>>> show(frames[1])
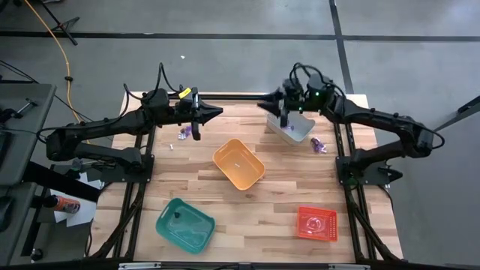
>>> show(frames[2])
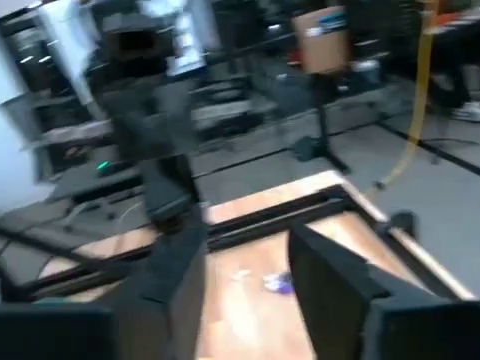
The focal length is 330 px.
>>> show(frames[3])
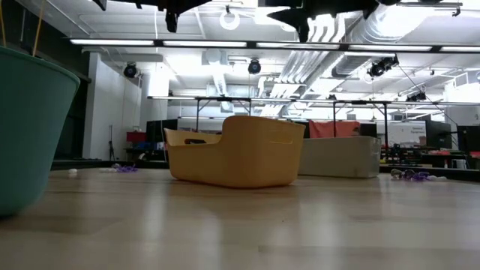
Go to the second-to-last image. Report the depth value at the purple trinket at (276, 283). about 0.56 m
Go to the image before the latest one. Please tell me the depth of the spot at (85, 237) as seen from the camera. about 2.55 m
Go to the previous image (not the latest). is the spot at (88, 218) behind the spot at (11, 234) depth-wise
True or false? true
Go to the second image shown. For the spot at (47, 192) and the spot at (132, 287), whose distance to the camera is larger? the spot at (47, 192)
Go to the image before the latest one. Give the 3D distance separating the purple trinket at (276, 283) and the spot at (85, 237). about 2.41 m
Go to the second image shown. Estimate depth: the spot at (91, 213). about 2.92 m
